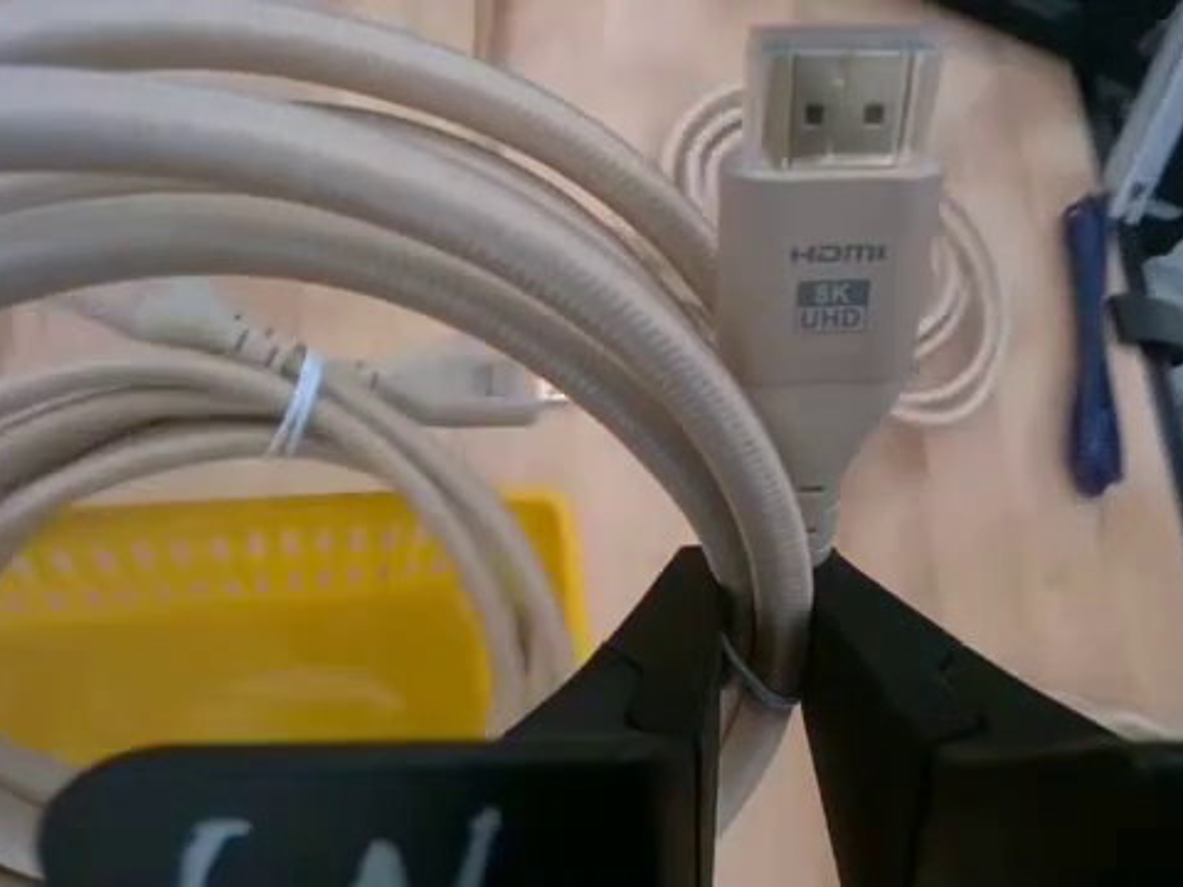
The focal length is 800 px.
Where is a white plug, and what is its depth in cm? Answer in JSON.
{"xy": [834, 171], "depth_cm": 7.6}
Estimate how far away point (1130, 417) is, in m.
0.383
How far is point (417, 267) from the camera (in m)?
0.073
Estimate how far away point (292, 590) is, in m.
0.204
